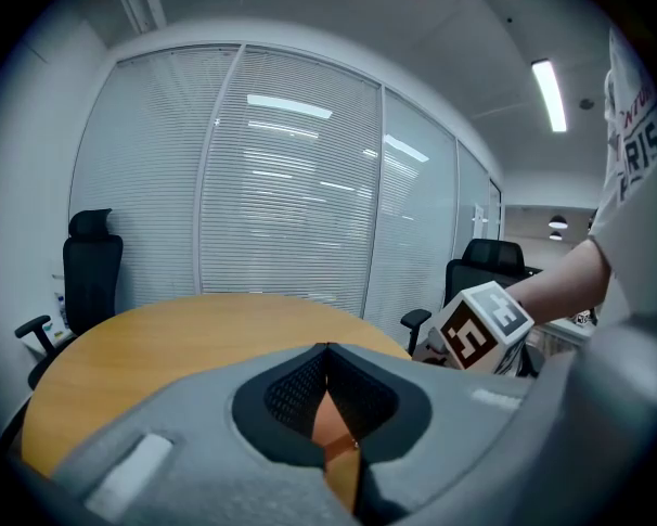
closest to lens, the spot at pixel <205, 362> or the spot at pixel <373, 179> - The spot at pixel <205, 362>.
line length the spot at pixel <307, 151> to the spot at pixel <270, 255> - 67.3 cm.
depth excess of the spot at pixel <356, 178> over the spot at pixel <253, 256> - 14.7 cm.
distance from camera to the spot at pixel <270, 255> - 92.2 cm.
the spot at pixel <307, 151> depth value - 88.8 cm.
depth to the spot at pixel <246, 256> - 87.3 cm.
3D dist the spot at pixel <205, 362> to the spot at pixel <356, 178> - 119.7 cm.
